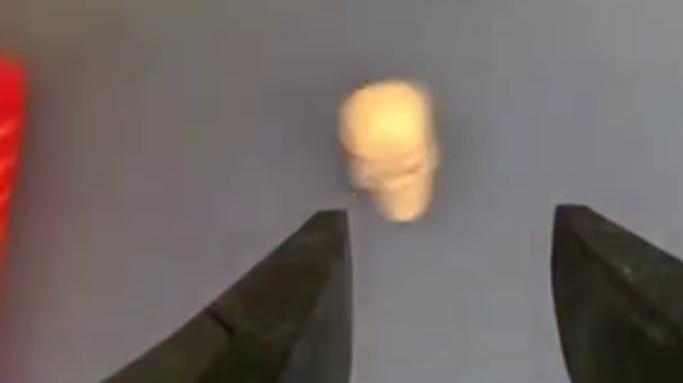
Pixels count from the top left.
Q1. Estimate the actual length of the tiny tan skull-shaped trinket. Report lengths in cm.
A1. The estimate for the length of the tiny tan skull-shaped trinket is 2.5cm.

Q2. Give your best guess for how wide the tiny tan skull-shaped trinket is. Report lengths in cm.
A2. Width-wise, the tiny tan skull-shaped trinket comes in at 1.5cm.

